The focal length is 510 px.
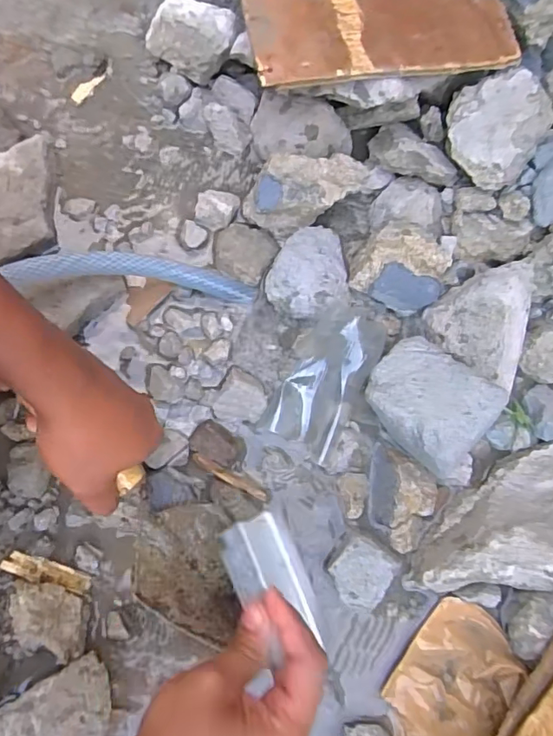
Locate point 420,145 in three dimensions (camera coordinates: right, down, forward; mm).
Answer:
(140, -216, 493)

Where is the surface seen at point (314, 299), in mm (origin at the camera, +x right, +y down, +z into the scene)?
(35, -63, 465)

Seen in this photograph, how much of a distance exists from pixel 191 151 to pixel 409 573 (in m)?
0.450

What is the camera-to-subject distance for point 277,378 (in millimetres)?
456

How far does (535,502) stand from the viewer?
428 millimetres

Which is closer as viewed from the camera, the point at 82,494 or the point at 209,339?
the point at 82,494

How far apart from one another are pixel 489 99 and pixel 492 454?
32.7cm

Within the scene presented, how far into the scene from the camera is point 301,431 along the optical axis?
17.78 inches

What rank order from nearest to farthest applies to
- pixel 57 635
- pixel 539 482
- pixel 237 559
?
pixel 237 559 → pixel 57 635 → pixel 539 482

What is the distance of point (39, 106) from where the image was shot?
0.509 metres

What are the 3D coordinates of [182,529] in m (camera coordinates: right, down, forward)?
(-0.075, 0.129, 0.406)

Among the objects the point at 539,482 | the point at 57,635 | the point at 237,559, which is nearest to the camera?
the point at 237,559

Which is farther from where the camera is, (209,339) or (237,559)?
(209,339)

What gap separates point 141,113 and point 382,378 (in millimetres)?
360

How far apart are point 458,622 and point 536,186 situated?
1.319 feet

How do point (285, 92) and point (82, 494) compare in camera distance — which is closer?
point (82, 494)

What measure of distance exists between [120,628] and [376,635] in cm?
21.1

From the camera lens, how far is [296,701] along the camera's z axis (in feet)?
0.835

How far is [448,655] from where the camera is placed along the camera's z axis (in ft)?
1.387

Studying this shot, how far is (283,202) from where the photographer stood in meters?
0.463

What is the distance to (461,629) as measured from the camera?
42.8 centimetres

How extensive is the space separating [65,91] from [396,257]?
37.3 centimetres

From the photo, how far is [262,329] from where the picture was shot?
47.5cm
